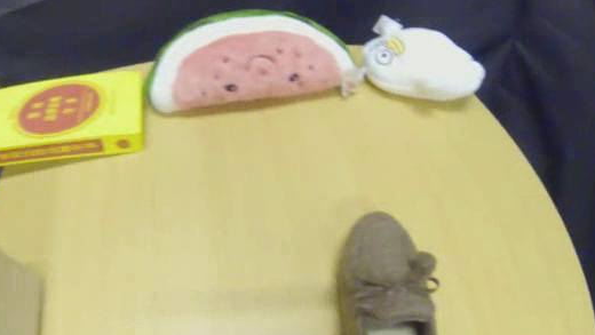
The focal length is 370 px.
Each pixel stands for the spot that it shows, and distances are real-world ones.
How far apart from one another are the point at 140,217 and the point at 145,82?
0.239m

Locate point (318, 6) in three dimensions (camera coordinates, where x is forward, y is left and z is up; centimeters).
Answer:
(75.3, -8.4, 41.5)

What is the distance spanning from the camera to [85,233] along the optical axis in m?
0.365

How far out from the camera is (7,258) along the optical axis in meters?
0.257

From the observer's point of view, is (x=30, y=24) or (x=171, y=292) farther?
(x=30, y=24)

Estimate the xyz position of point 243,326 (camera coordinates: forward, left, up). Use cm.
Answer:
(31.2, 4.5, -16.8)

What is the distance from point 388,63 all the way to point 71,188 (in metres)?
0.519

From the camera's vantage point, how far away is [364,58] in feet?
1.941

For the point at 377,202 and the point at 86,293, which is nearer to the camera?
the point at 86,293

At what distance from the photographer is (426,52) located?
545mm

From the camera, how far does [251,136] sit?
0.503 m

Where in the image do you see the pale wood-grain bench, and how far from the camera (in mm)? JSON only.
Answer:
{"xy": [176, 292], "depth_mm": 328}

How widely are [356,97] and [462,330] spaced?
1.352 ft

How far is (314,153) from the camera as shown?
0.489 m

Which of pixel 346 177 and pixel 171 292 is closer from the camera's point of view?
pixel 171 292

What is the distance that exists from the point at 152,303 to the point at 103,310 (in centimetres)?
5.3

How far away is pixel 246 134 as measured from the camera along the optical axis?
50.4 centimetres

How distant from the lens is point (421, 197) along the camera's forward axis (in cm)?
45.2
